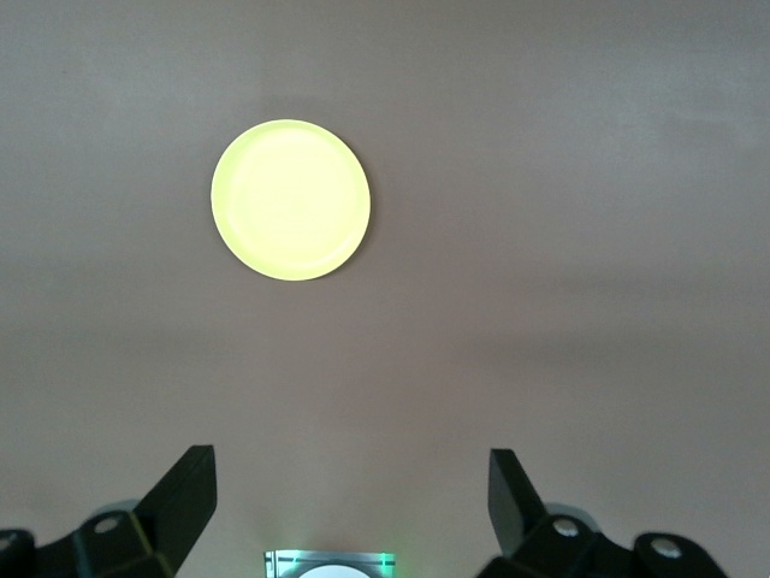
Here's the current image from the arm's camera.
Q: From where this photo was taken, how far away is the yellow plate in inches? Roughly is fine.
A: 22
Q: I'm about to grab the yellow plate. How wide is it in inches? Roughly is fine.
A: 7
